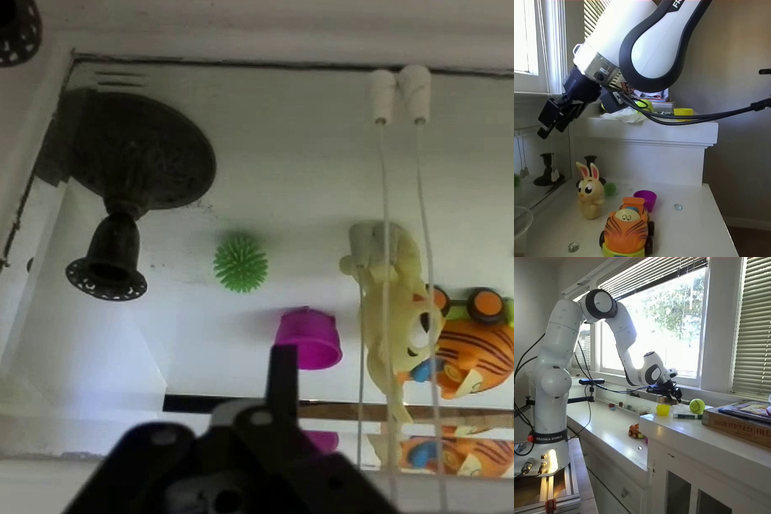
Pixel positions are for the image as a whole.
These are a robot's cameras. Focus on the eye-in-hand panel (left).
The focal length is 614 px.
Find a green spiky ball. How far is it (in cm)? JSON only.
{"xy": [239, 262], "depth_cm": 41.5}
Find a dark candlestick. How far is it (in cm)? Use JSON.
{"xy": [145, 149], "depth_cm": 33.8}
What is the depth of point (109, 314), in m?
0.49
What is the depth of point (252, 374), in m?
0.63
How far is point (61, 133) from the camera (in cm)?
27.9
